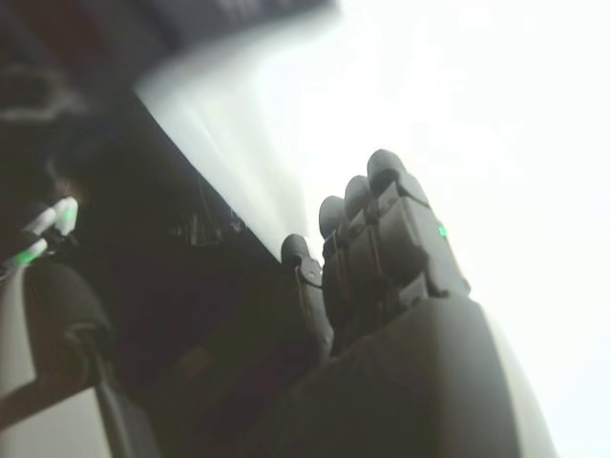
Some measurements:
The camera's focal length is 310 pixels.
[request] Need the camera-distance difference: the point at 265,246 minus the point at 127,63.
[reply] 22.0 centimeters
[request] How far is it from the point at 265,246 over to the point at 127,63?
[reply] 31.6 centimeters
